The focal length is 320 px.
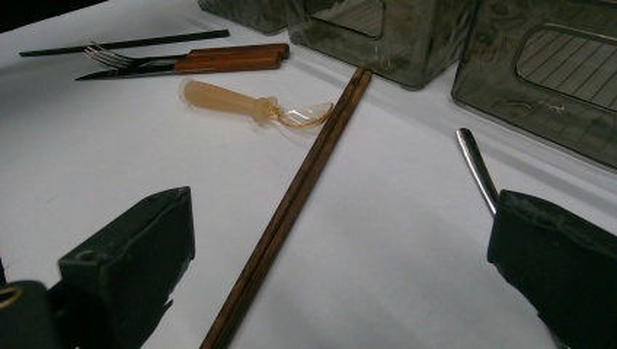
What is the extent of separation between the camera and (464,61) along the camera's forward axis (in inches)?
7.81

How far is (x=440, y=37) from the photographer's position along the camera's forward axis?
21.6 centimetres

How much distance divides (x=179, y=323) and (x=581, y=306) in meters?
0.140

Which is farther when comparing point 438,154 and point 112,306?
point 438,154

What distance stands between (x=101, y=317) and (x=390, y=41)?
0.228 meters

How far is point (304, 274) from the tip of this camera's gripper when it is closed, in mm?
54

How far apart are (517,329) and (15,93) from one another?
17.13 inches

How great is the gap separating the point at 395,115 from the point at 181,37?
0.265 meters

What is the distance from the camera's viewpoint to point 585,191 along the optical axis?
0.530 ft

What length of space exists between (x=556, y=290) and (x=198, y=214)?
0.528 feet

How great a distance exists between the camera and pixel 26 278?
6.47 inches

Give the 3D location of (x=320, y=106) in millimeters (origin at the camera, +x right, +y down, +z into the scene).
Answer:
(9, -50, 232)

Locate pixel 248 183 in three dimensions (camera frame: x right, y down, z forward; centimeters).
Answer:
(-3.6, 0.6, 19.1)

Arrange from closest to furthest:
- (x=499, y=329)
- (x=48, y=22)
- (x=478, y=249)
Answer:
(x=499, y=329) < (x=478, y=249) < (x=48, y=22)

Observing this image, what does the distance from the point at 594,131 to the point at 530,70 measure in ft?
0.149

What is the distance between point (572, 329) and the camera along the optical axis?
0.065 meters

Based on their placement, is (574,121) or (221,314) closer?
(221,314)

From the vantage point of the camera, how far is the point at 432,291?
0.444 feet

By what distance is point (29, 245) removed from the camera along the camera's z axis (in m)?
0.179

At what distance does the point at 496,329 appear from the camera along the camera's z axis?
0.123 metres

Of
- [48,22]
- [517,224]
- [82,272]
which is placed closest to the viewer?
[82,272]

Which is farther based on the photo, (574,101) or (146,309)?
(574,101)

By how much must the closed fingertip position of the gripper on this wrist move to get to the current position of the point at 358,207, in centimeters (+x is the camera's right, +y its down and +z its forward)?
(1.8, 1.1, 5.8)

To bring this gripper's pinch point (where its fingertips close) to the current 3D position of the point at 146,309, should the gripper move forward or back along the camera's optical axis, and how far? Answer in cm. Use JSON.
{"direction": "back", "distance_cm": 4.7}

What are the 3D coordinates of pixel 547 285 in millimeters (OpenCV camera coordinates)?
(53, 25, 70)

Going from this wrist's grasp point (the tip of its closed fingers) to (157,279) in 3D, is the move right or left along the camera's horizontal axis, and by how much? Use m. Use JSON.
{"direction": "left", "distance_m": 0.042}

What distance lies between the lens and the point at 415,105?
22.3 centimetres
